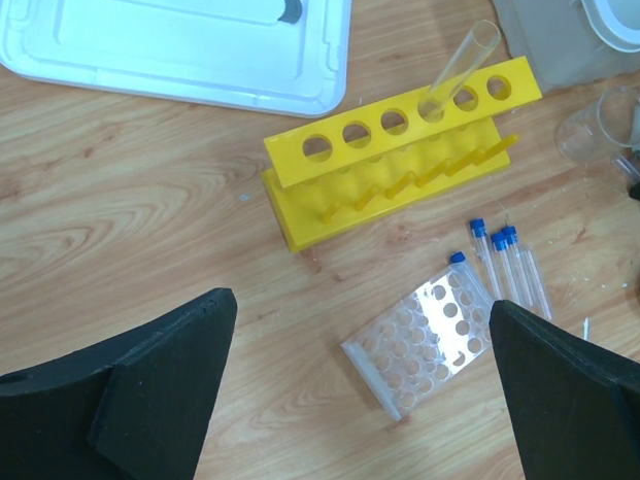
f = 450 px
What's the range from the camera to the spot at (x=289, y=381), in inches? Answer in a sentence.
The picture puts the spot at (x=289, y=381) at a depth of 15.4 inches.
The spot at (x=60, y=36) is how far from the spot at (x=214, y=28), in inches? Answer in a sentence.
The vector from the spot at (x=214, y=28) to the spot at (x=60, y=36) has a length of 5.1 inches.
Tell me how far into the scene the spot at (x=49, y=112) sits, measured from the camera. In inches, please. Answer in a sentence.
The camera sees the spot at (x=49, y=112) at a depth of 15.8 inches.
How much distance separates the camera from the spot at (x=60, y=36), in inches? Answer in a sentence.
Relative to the camera, the spot at (x=60, y=36) sits at a depth of 16.0 inches.
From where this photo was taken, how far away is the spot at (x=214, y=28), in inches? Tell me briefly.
The spot at (x=214, y=28) sits 16.7 inches from the camera.
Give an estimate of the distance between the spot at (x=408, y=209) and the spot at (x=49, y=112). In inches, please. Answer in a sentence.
The segment joining the spot at (x=408, y=209) and the spot at (x=49, y=112) has a length of 12.8 inches.
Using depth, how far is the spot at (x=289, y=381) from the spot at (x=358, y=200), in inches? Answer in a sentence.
A string stretched from the spot at (x=289, y=381) to the spot at (x=358, y=200) would measure 6.7 inches.
